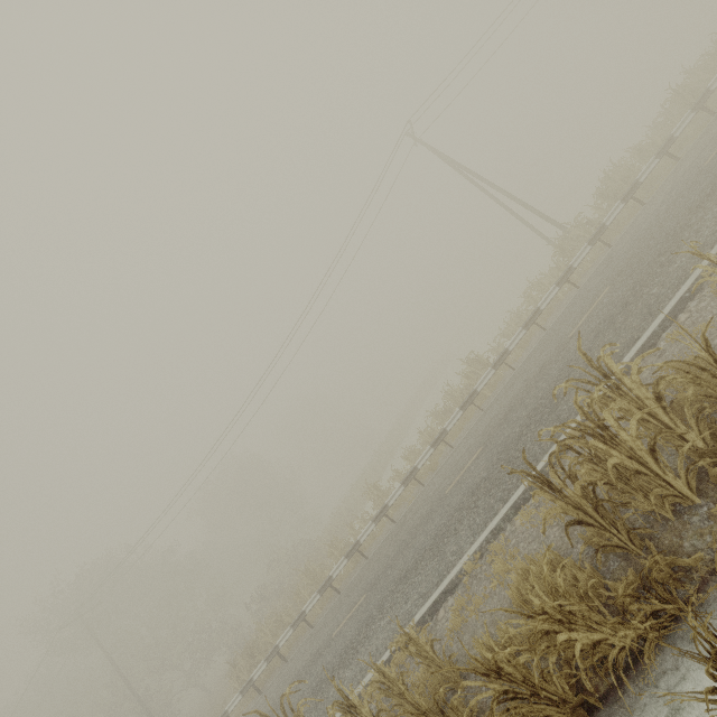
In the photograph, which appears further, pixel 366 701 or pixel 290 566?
pixel 290 566

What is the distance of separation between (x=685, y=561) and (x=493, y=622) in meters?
2.98

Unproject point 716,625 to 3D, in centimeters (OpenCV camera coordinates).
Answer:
(326, 243, 326)

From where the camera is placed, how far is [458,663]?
5488 millimetres

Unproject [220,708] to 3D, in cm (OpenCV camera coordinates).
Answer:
(-912, 2309, 2364)

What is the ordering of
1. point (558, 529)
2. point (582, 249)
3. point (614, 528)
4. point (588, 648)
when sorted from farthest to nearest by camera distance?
1. point (582, 249)
2. point (558, 529)
3. point (614, 528)
4. point (588, 648)

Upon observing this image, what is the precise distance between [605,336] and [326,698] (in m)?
10.8

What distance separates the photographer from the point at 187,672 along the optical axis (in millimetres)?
32969

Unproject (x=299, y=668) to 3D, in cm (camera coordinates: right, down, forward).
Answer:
(-202, 1063, 1230)

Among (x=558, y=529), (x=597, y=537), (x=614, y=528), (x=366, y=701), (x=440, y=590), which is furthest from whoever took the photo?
(x=440, y=590)

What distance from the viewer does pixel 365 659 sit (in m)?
8.13

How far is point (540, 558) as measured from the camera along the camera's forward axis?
15.5 feet

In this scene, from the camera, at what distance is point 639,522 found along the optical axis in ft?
14.0

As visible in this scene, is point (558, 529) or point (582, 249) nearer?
point (558, 529)

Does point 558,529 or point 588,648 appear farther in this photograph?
point 558,529

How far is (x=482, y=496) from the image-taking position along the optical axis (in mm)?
8352
